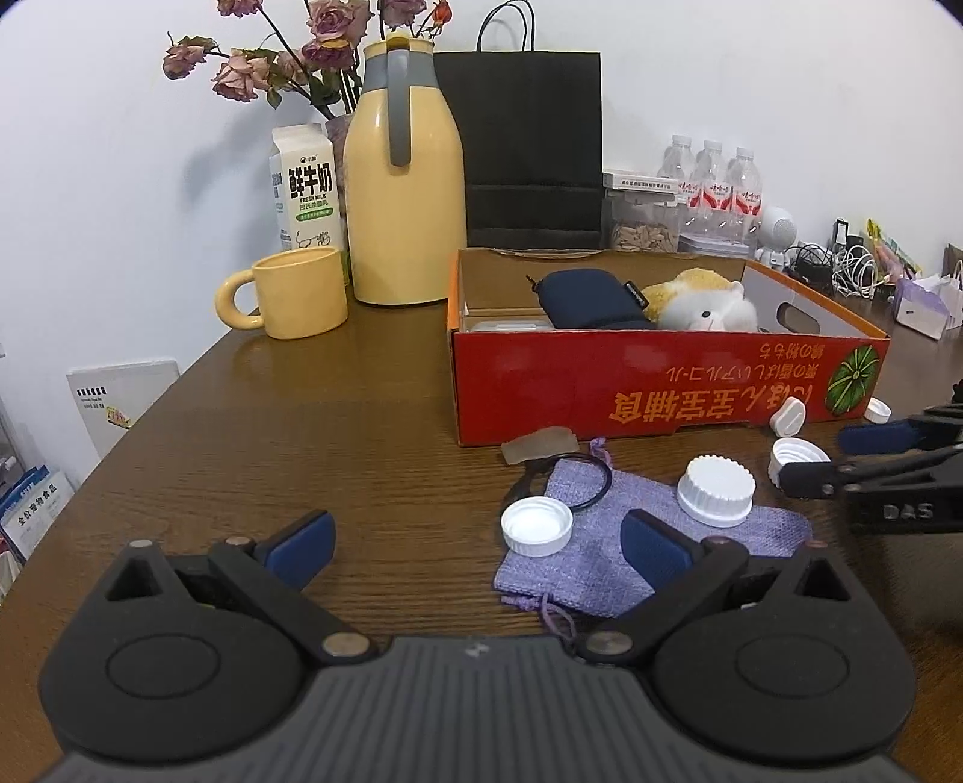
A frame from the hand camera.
Prompt: In the camera view, does sliding the purple cloth pouch at (600, 542) toward the yellow mug at (294, 293) mean moving it right or left?
Response: Left

Prompt: Suppose the image were accidentally flipped left-to-right. On which side of centre would the yellow mug at (294, 293) then be, right or left?
Response: Right

Prompt: Suppose someone stood far beyond both objects, looking straight back toward the camera. Which would be nearer to them, the ridged cap at (717, 491) or the yellow mug at (294, 293)?
Response: The yellow mug

